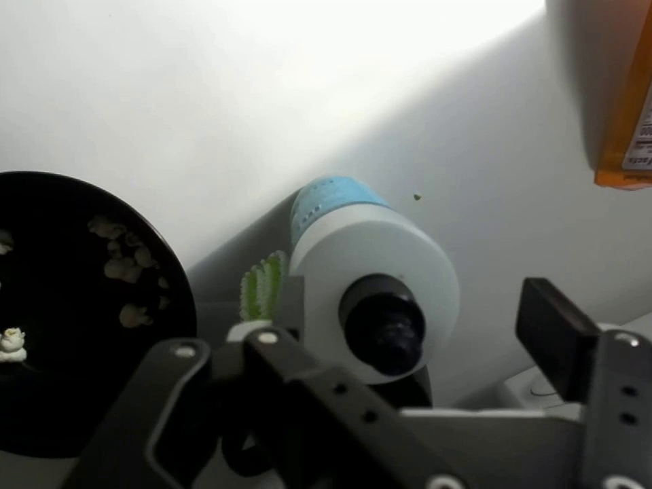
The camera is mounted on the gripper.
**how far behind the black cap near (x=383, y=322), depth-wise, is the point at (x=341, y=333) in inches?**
about 1.0 inches

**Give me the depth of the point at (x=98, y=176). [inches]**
about 13.0 inches

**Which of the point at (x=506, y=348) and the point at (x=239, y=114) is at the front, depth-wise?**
the point at (x=239, y=114)

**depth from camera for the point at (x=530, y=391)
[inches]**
about 13.4 inches

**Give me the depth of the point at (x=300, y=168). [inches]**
about 13.3 inches

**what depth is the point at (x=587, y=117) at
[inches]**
about 13.5 inches

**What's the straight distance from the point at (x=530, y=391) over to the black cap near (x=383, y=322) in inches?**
about 9.4 inches

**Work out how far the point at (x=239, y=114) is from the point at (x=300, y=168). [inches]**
about 2.1 inches

